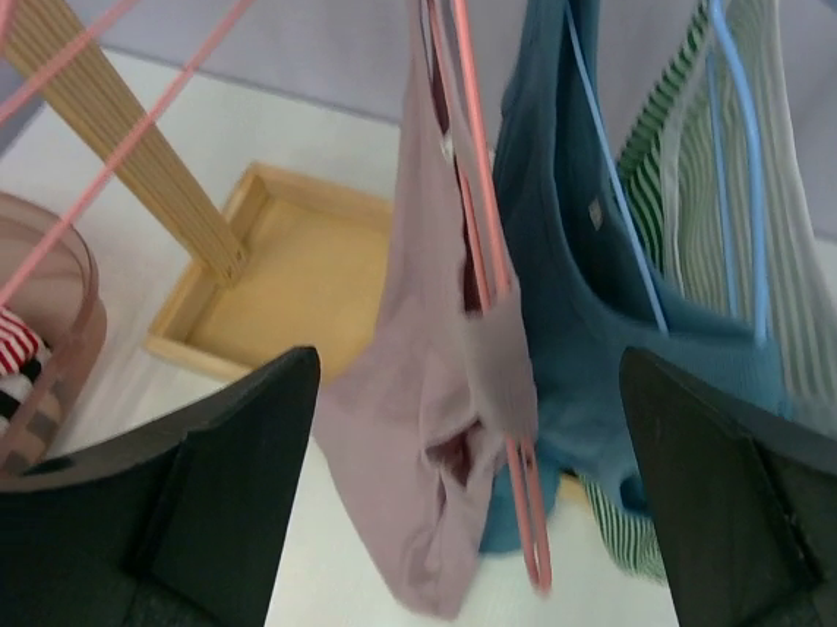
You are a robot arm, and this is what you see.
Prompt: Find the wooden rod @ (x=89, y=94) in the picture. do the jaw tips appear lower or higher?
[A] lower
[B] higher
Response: A

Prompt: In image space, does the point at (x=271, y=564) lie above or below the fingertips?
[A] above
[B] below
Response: B

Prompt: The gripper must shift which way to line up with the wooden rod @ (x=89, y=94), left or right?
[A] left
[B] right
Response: A

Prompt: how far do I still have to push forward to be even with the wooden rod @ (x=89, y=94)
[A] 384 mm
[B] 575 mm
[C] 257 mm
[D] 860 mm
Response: C

